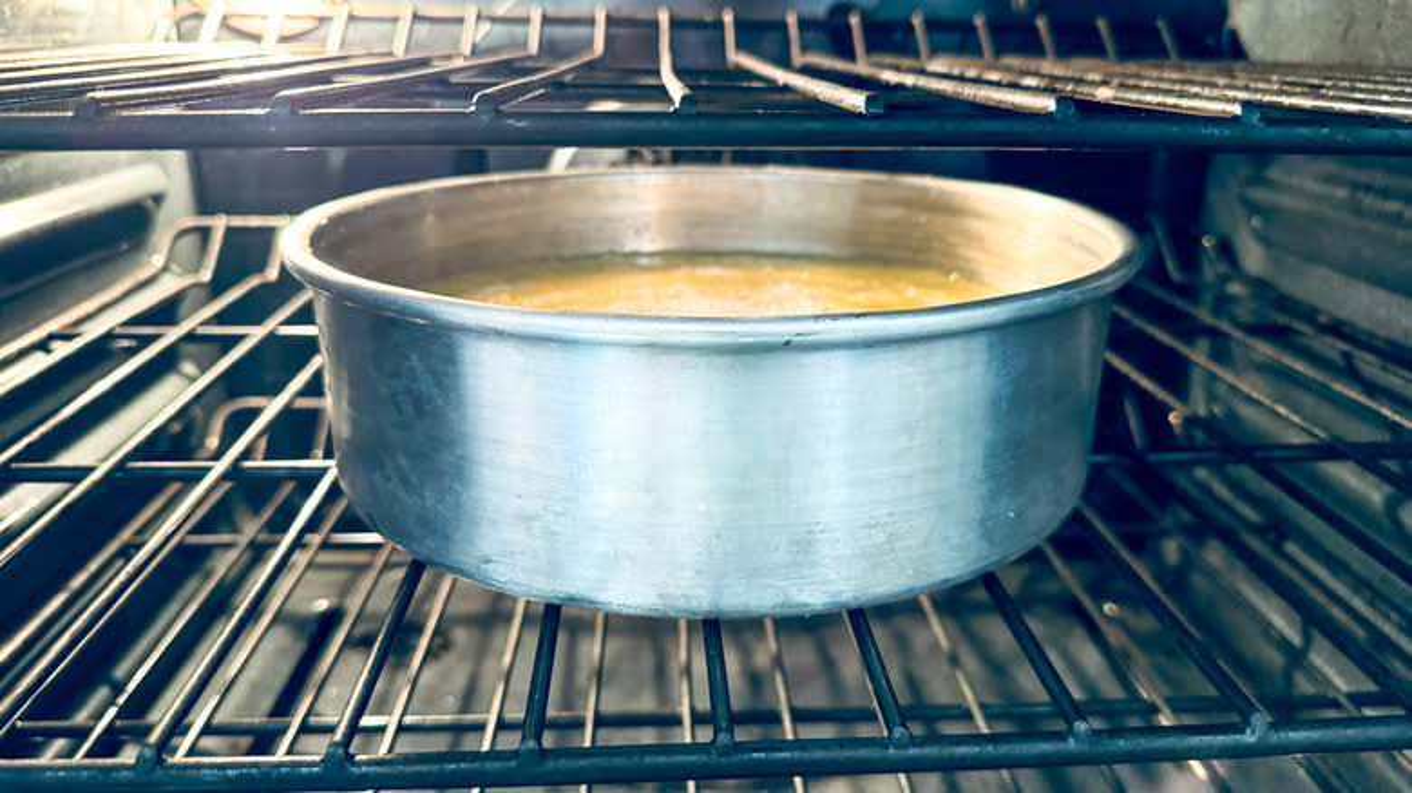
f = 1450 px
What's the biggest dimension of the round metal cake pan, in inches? 8.0 inches
